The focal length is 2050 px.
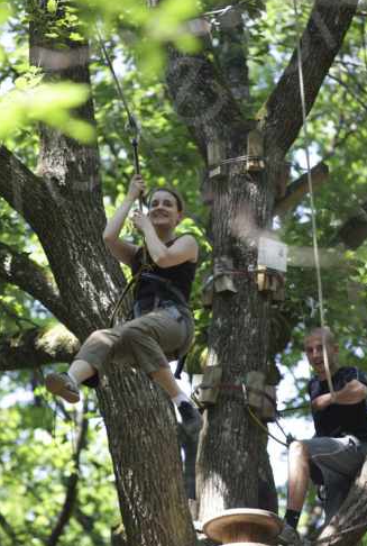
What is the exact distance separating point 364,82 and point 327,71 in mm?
8845

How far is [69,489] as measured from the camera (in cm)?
2147

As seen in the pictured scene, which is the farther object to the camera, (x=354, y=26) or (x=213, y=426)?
(x=354, y=26)

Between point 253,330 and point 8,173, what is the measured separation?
1652 millimetres

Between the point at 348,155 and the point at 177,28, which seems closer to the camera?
the point at 177,28

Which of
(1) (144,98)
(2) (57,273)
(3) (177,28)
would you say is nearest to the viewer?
(3) (177,28)

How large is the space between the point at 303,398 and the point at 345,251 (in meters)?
4.67

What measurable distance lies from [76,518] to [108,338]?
16.3 metres

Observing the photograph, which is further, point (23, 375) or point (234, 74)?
point (23, 375)

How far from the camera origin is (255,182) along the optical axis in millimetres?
12063

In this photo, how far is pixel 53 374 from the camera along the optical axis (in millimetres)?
9180

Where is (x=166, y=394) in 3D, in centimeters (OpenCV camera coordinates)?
(-9, 63, 1051)

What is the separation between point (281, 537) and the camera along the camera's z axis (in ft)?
30.9

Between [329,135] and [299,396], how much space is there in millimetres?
6599

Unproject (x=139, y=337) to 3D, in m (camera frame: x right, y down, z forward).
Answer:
(-0.21, 0.31, 9.84)

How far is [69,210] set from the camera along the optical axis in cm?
1099

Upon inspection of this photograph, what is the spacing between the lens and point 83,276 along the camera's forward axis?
10.8 meters

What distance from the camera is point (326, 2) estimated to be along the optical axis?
12.6m

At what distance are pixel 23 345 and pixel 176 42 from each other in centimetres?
556

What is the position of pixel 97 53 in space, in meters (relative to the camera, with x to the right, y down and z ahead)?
(-0.85, -2.16, 20.15)

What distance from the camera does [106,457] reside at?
25.9 meters

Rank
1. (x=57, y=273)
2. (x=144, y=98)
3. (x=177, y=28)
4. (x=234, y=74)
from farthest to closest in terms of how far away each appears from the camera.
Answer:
(x=144, y=98), (x=234, y=74), (x=57, y=273), (x=177, y=28)

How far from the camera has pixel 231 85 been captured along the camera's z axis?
742 inches
